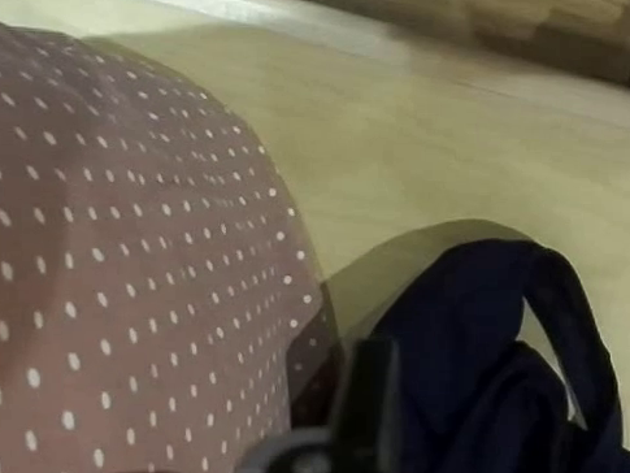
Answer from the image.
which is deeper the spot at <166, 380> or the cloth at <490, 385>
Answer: the cloth at <490, 385>
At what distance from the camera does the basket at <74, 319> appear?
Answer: 26.1 centimetres
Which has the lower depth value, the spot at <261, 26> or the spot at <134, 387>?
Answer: the spot at <134, 387>
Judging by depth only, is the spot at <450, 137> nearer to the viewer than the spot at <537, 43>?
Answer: yes
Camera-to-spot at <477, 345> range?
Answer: 50.8 centimetres
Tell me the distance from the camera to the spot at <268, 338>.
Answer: 44.9 centimetres
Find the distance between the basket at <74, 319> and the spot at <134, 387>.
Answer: 3.3 centimetres
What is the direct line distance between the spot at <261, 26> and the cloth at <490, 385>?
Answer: 25.9 centimetres
